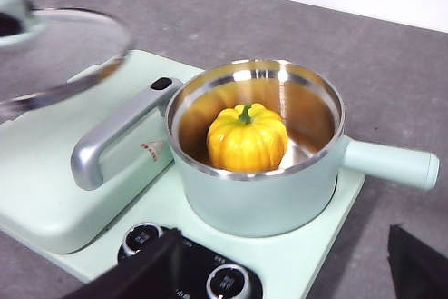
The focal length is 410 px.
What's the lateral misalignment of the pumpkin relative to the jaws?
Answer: left 4cm
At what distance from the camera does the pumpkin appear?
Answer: 38cm
